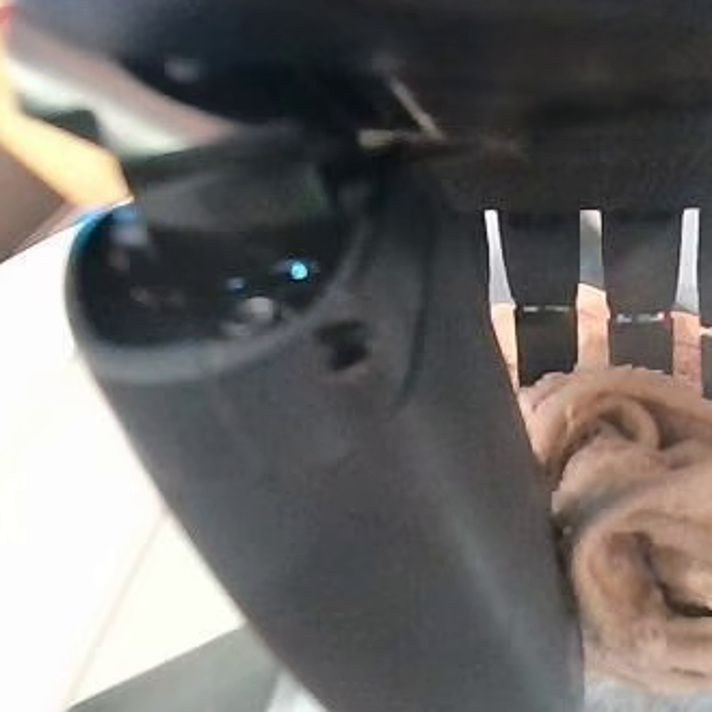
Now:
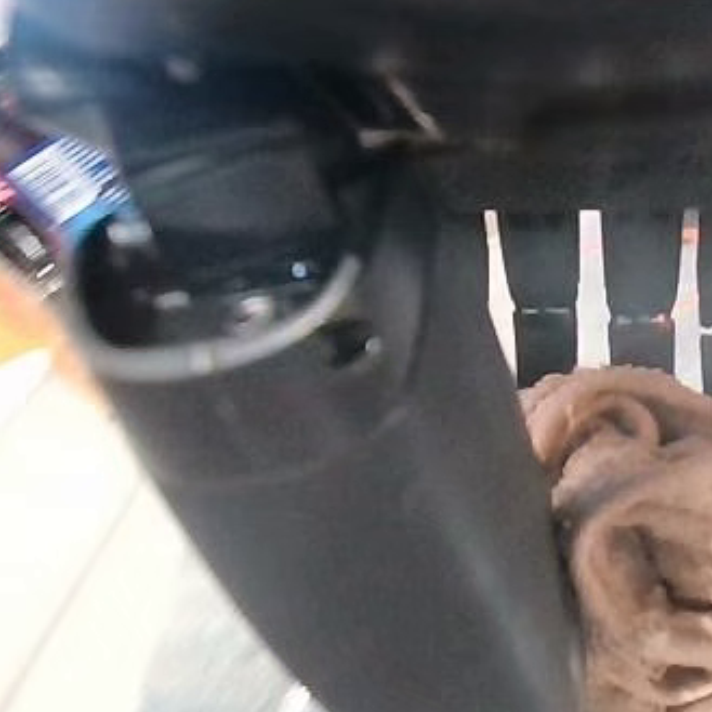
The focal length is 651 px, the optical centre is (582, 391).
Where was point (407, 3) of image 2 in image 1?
on the gripper
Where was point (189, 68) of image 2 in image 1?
on the gripper
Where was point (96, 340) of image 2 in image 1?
on the gripper
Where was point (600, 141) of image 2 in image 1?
on the gripper
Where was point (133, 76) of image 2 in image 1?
on the gripper
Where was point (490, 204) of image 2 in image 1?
on the gripper
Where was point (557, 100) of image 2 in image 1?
on the gripper
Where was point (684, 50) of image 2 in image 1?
on the gripper
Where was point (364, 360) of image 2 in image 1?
on the gripper
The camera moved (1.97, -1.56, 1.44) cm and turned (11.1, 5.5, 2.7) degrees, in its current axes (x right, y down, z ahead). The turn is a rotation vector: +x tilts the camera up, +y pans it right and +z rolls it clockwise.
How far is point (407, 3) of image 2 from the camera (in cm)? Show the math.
In image 1: it moves with the camera, so can't triangulate
Depth by eye ≈ 4.7 cm
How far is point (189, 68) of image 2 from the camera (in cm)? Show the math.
In image 1: it moves with the camera, so can't triangulate
Depth by eye ≈ 5.1 cm
